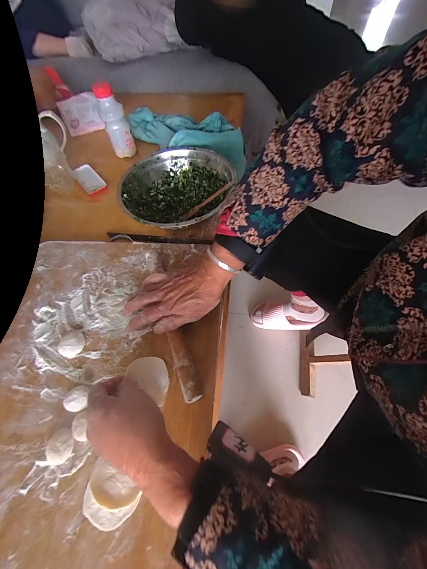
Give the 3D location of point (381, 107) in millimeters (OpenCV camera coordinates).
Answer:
(128, -135, 180)

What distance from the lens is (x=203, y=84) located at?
0.967 m

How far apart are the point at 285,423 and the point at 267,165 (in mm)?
694

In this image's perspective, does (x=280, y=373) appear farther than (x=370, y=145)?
Yes

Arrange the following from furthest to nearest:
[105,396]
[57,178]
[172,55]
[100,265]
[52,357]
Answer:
[172,55] > [57,178] > [100,265] > [52,357] > [105,396]

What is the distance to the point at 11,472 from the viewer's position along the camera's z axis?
0.961 feet

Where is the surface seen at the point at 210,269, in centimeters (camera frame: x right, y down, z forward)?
(-0.4, -2.1, 33.5)

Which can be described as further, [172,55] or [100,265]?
[172,55]

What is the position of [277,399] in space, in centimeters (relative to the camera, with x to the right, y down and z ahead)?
(19.4, 34.9, 71.6)

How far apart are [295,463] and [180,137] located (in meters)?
0.795

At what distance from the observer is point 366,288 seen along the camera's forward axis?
267 mm

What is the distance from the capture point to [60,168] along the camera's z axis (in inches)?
22.69

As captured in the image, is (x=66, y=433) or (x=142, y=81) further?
(x=142, y=81)

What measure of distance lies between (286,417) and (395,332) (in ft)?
1.897

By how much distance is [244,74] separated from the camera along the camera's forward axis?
2.961 feet

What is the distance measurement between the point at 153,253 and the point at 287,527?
38.3cm

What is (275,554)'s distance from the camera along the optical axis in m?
0.170

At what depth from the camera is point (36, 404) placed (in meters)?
0.332

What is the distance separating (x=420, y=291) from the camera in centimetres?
19.1

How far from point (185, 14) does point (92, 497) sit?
49.36 inches

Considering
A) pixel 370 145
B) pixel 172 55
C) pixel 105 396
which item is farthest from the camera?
pixel 172 55

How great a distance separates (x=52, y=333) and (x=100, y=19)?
1.115 metres

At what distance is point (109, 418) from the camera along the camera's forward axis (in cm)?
23.5
